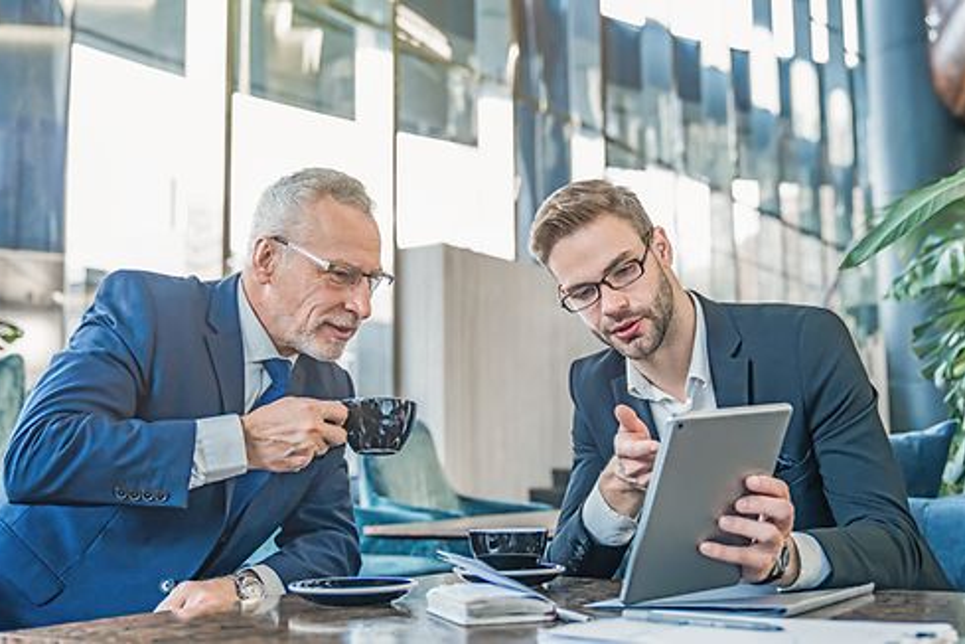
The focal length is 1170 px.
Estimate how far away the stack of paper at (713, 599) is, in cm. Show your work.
Opposite edges: (585, 606), (854, 599)
Real size ≈ 28.0 cm
Apparent size = √((854 - 585)² + (606 - 599)²) = 269 px
Distance = focal length · real size / apparent size = 1170 · 28.0 / 269 = 121.8 cm
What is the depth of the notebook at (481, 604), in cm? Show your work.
Opposite edges: (424, 604), (552, 605)
Real size ≈ 13.0 cm
Apparent size = √((552 - 424)² + (605 - 604)²) = 128 px
Distance = focal length · real size / apparent size = 1170 · 13.0 / 128 = 118.8 cm
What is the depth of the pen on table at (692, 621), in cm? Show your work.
Opposite edges: (622, 614), (784, 627)
Real size ≈ 14.9 cm
Apparent size = √((784 - 622)² + (627 - 614)²) = 163 px
Distance = focal length · real size / apparent size = 1170 · 14.9 / 163 = 107.0 cm
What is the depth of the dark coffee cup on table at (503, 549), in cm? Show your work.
Opposite edges: (469, 547), (546, 547)
Real size ≈ 9.5 cm
Apparent size = 546 - 469 = 77 px
Distance = focal length · real size / apparent size = 1170 · 9.5 / 77 = 144.4 cm
